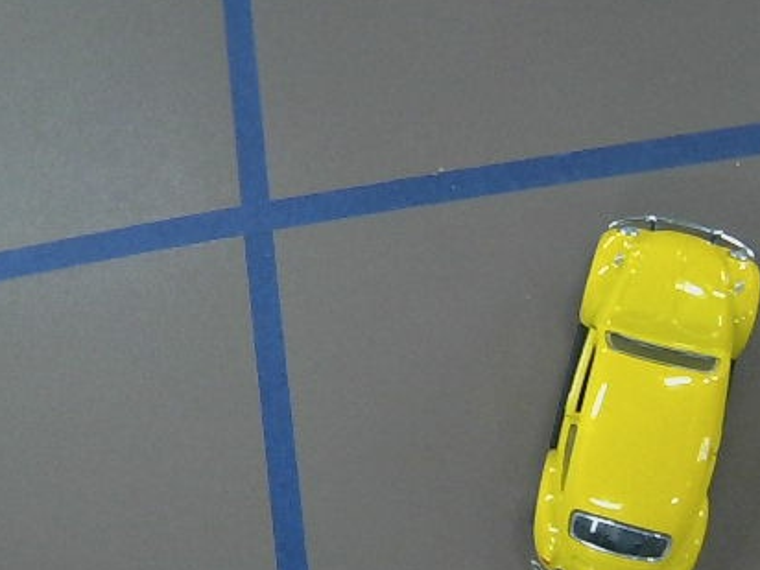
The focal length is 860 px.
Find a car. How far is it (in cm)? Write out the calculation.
Position in the image: (670, 290)
Edge pixels: (564, 398), (720, 434)
Span in the image = √((720 − 564)² + (434 − 398)²) = 160 px
Physical span ≈ 4.3 cm
Depth = focal length × physical span / span in the image = 860 × 4.3 / 160 = 23.1 cm
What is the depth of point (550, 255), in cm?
26.7
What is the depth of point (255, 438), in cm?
27.4
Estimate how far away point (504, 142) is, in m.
0.27
